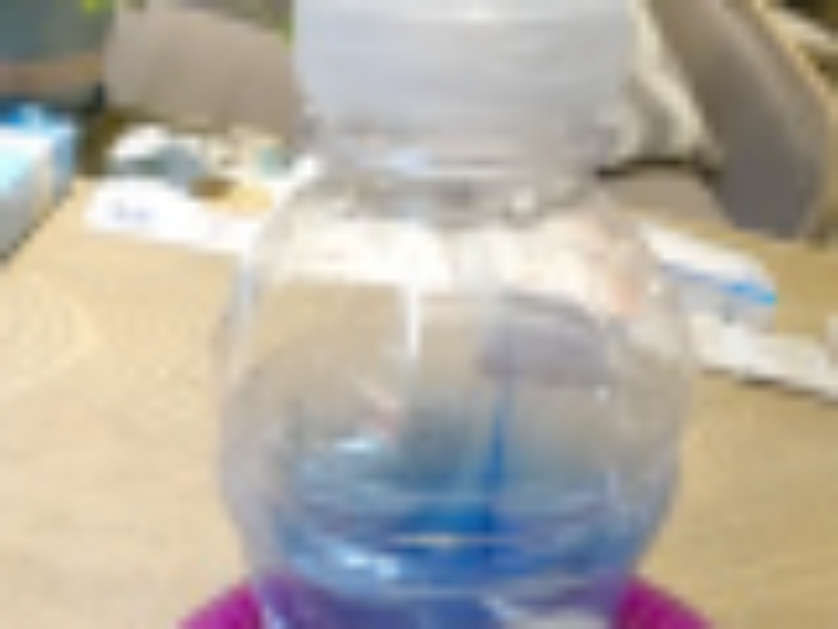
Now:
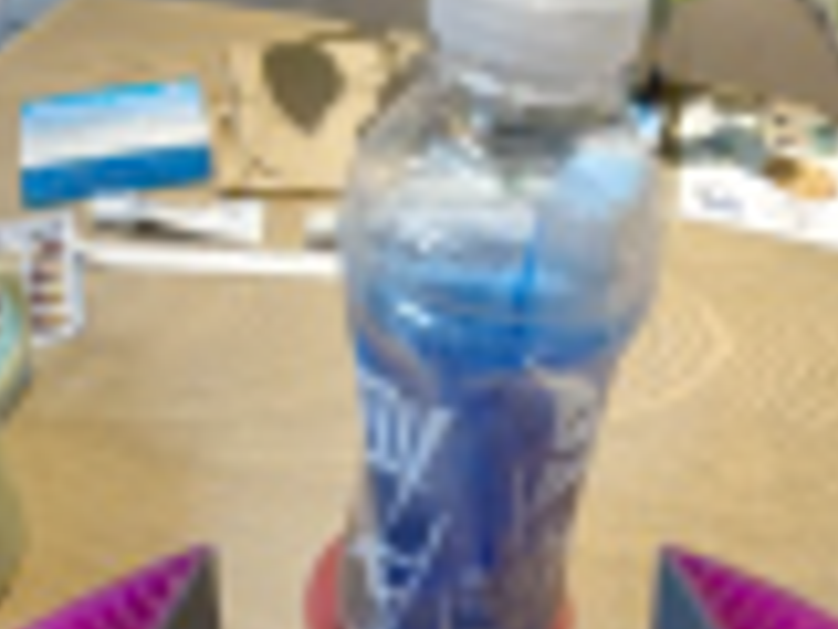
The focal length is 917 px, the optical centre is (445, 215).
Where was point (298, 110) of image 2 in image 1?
out of view
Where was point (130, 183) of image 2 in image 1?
out of view
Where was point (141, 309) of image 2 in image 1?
out of view
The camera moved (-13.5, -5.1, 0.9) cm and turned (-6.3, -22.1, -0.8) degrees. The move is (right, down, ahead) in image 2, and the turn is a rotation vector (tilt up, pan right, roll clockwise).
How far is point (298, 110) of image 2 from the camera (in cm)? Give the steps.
In image 1: out of view, so can't triangulate
Estimated depth ≈ 50.9 cm
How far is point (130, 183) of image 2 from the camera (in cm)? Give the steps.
In image 1: out of view, so can't triangulate
Estimated depth ≈ 46.7 cm
